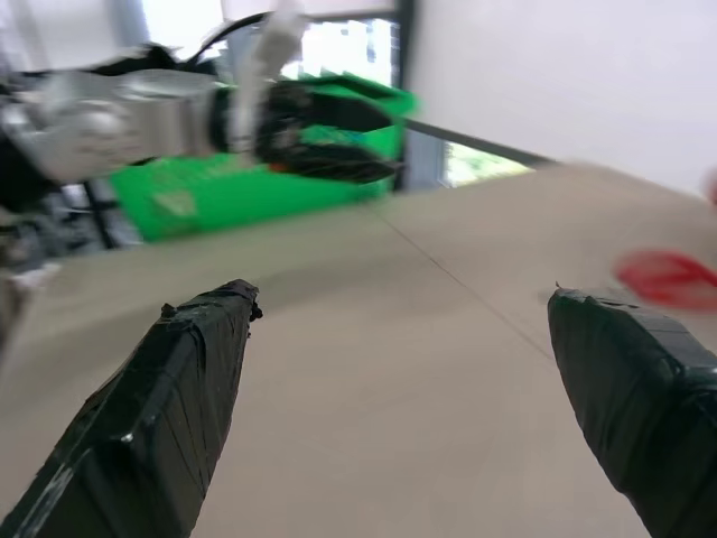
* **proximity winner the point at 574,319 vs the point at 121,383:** the point at 121,383
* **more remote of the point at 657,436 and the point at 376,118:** the point at 376,118
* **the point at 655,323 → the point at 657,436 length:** 1.9 centimeters
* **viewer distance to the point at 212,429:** 7.6 centimeters
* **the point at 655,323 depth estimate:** 7.3 centimeters
